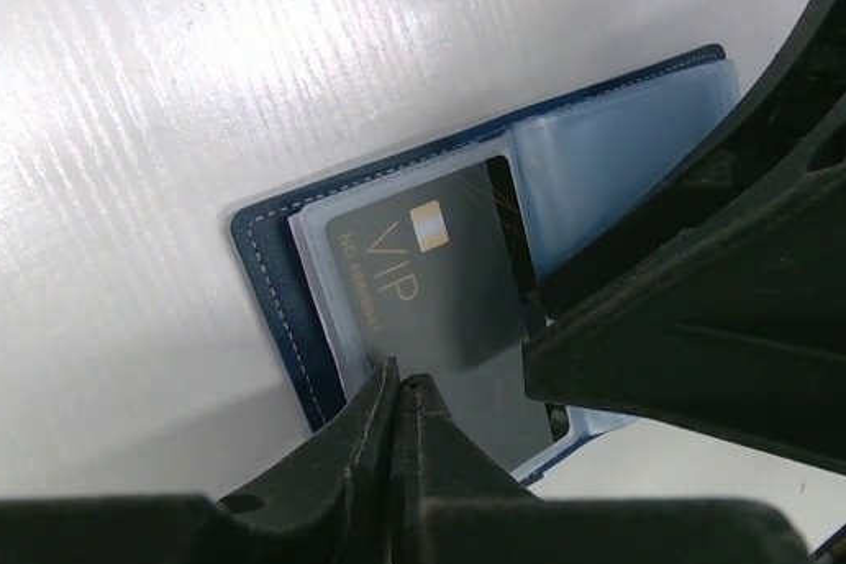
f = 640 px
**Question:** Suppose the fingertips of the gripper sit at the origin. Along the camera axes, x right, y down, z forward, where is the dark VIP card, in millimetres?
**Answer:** (7, -27, 11)

